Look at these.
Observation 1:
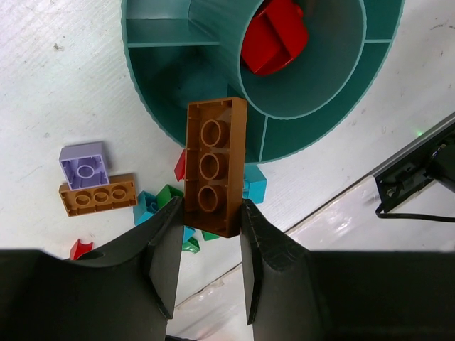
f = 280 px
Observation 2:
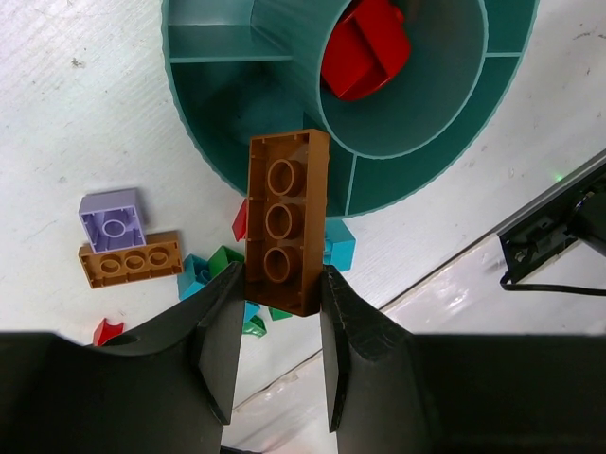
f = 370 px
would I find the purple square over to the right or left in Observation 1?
Left
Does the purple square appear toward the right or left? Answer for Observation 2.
Left
